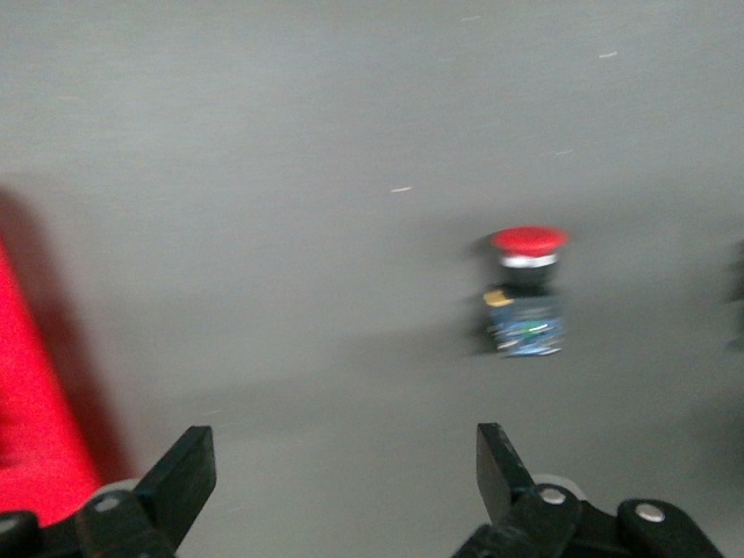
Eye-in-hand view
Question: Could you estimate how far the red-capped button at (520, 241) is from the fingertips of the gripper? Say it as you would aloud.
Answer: sixteen centimetres

